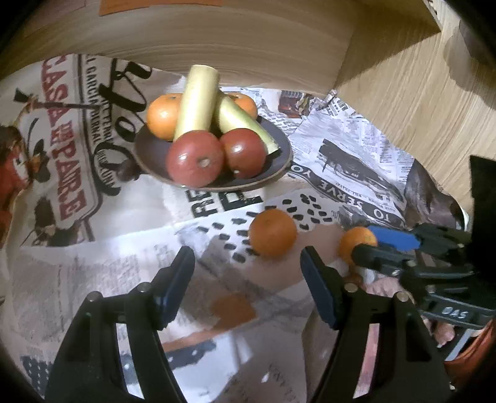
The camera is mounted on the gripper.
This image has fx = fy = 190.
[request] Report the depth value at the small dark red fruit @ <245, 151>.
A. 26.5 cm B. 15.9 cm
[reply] B
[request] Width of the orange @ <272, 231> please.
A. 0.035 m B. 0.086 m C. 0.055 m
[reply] A
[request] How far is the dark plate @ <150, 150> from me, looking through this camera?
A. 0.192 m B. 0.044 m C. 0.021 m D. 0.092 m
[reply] A
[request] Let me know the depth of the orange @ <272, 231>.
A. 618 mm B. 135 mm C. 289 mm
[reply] B
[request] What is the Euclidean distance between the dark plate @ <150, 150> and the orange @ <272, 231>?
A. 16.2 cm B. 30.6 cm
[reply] A
